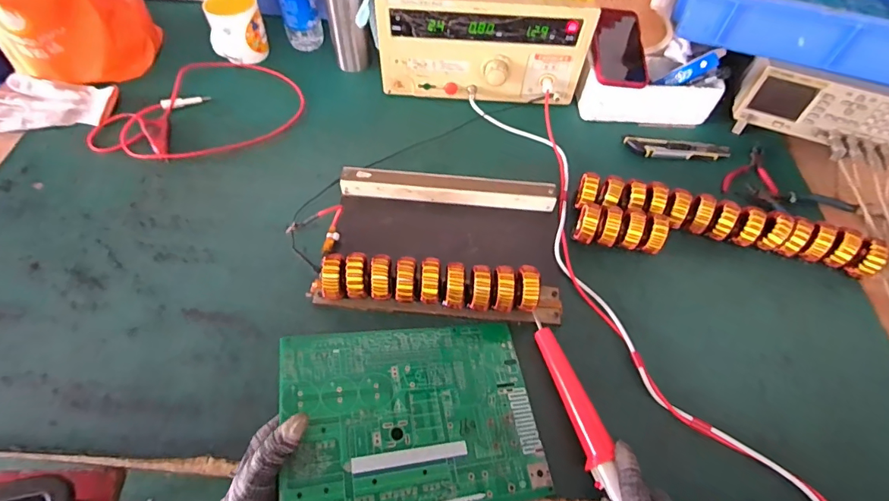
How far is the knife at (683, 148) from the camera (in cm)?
69.4
